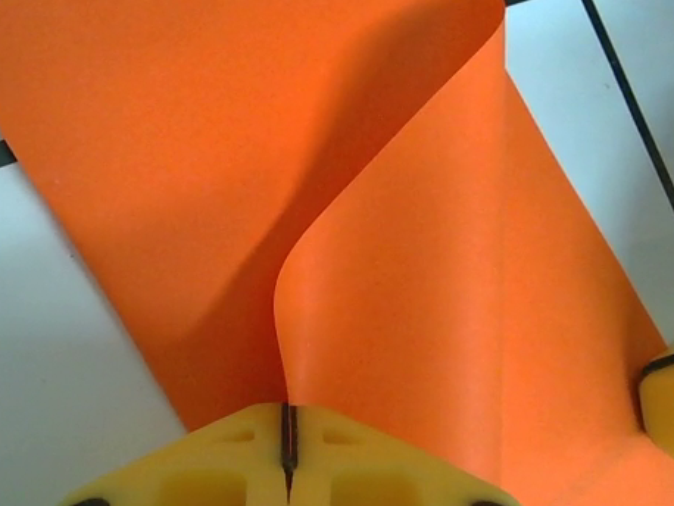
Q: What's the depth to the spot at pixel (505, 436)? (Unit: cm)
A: Close to 11.9 cm.
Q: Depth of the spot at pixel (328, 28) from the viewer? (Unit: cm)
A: Approximately 11.2 cm.
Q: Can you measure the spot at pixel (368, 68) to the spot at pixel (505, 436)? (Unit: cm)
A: approx 7.7 cm
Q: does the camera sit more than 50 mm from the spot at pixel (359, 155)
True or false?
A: True
